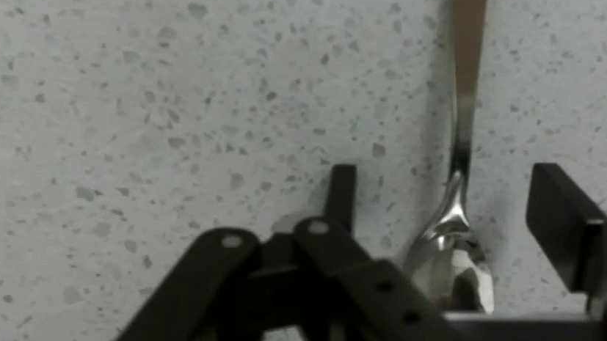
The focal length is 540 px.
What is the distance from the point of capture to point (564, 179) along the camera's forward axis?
14.7 cm

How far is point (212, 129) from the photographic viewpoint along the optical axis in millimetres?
154

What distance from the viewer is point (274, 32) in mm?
146

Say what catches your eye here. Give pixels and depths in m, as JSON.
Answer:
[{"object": "tabletop", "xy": [114, 93], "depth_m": 0.146}, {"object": "spoon", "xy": [466, 81], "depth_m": 0.156}]

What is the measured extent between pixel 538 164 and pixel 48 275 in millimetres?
149

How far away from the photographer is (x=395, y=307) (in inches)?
3.54

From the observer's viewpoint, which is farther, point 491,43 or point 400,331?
point 491,43

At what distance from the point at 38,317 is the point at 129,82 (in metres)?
0.08

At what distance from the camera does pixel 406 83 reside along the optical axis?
0.16 m

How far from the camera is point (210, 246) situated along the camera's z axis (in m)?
0.12

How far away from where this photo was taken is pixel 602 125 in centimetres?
17.0

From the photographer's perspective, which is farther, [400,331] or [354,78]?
[354,78]

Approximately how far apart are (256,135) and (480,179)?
7.3 centimetres

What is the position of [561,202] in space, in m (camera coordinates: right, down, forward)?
(0.070, 0.009, 0.142)

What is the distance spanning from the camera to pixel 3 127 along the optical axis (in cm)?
14.6

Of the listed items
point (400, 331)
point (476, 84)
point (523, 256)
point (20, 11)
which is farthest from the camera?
point (523, 256)

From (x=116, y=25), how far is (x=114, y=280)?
7.6cm

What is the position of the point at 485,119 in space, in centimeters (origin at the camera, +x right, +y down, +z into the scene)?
(5.7, -1.6, 16.3)
